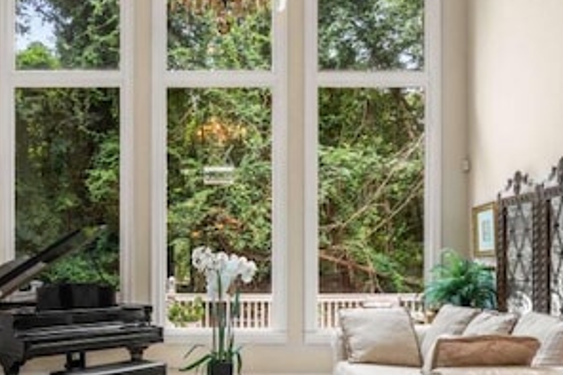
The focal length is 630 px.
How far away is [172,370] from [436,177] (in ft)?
10.3

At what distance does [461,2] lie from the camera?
657 cm

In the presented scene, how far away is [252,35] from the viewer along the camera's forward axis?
21.0ft

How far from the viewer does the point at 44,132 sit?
613 centimetres

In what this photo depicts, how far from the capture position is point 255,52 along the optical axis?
6390 millimetres

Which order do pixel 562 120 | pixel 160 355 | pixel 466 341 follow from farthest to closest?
pixel 160 355 → pixel 562 120 → pixel 466 341

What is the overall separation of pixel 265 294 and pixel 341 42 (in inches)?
100

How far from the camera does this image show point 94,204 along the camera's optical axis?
6.03 meters

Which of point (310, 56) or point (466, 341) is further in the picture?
point (310, 56)

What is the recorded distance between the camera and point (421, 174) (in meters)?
6.41

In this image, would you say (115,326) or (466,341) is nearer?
(466,341)

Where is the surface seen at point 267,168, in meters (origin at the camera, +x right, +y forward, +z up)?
(-0.15, 6.27, 0.16)

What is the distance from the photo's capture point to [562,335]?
3.52 metres

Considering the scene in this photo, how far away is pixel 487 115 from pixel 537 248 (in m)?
1.59

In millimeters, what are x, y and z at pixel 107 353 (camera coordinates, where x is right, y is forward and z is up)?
(-1680, 5844, -1594)

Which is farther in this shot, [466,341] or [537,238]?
[537,238]

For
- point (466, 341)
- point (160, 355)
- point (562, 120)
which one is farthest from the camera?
point (160, 355)

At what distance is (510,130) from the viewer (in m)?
5.45

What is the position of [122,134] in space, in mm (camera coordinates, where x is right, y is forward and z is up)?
(-1541, 6120, 498)

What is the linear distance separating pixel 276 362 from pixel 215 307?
8.64 ft

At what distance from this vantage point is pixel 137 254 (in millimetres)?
5964

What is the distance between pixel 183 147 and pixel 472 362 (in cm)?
381

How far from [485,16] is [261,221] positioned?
8.86 ft
